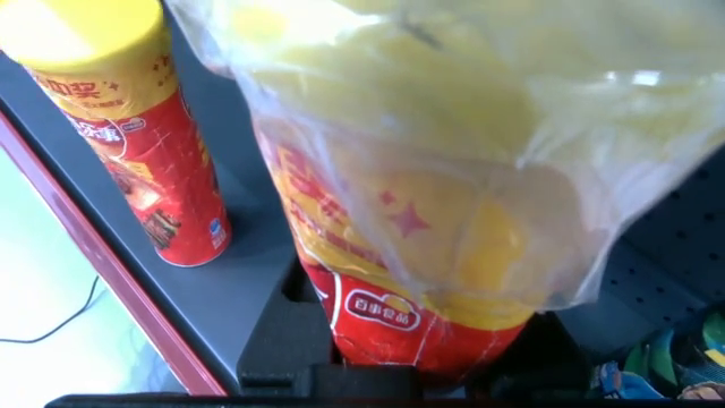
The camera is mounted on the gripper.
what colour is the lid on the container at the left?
bright yellow
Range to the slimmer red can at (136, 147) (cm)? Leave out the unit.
21.0
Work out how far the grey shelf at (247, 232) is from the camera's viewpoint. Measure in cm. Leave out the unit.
36.7
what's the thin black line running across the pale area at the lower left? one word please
cable
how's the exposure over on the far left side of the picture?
it's very bright and looks washed out there.
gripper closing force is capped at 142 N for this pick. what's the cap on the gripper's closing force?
142 N
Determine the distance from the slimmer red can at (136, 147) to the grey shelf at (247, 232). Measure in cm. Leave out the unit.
16.9
